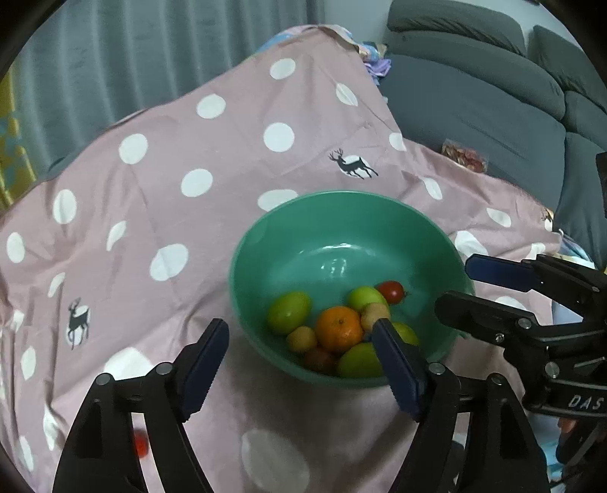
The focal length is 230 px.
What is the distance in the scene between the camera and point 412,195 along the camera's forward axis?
1.215 feet

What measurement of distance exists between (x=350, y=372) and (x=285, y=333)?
0.069m

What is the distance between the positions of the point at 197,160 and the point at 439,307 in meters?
0.488

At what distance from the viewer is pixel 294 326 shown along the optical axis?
8.14 inches

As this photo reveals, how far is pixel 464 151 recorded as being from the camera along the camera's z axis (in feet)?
1.341

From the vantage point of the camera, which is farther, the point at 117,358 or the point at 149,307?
the point at 149,307

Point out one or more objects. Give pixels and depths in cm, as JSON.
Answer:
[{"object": "red tomato", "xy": [391, 290], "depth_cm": 22.2}]

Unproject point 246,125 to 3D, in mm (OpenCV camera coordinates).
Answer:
(-121, -291, 441)

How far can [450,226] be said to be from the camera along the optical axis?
1.103ft

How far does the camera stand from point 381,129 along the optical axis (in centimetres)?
48.3

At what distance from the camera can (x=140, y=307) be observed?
0.817 ft

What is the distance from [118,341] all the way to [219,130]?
17.43 inches

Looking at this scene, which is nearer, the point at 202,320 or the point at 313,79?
the point at 202,320

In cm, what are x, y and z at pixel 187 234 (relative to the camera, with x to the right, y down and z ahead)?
(-18.0, -3.9, 33.6)

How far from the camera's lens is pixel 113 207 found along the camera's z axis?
1.174 feet

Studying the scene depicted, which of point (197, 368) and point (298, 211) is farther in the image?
point (298, 211)

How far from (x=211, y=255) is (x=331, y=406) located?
24.0 cm

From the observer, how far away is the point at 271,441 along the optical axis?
131 millimetres
